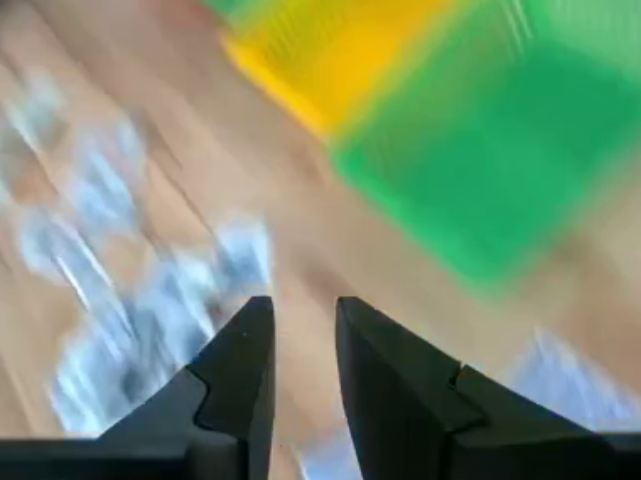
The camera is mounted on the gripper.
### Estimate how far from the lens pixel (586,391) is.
Roughly 268 mm from the viewpoint.

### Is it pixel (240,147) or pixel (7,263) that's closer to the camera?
Should be pixel (240,147).

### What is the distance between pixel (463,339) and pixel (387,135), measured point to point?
Just about 119 mm.

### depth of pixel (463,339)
I'd estimate 297 mm.

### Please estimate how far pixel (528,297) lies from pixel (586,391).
Roughly 50 mm.

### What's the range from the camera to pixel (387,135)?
Estimated at 318 mm.

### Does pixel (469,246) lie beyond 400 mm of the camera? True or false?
False

